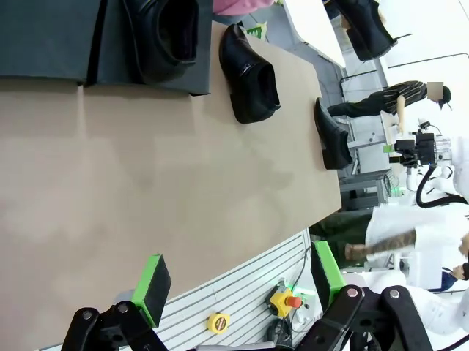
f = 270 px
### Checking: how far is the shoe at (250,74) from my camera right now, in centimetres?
55.7

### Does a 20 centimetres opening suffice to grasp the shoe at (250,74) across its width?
yes

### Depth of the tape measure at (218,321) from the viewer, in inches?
25.7

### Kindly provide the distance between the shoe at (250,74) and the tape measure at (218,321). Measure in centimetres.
62.7

